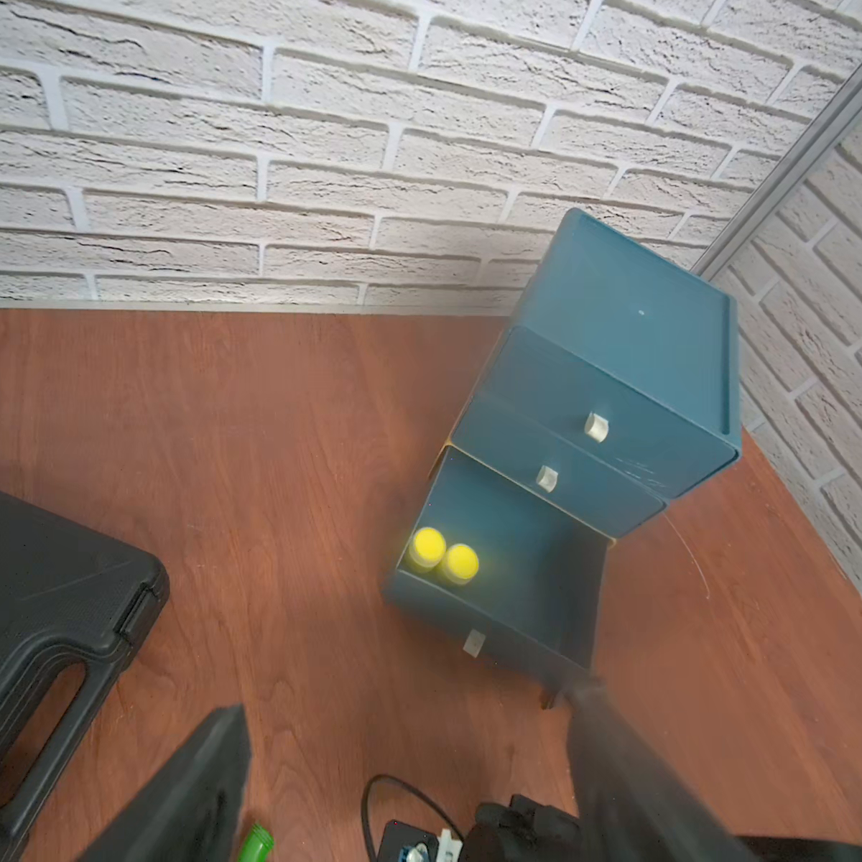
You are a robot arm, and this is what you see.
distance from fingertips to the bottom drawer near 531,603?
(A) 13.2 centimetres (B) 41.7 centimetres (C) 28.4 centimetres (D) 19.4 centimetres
B
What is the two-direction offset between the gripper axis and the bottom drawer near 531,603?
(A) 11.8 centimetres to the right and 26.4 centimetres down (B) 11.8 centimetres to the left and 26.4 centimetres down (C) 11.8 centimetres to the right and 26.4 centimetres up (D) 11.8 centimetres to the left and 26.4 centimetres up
A
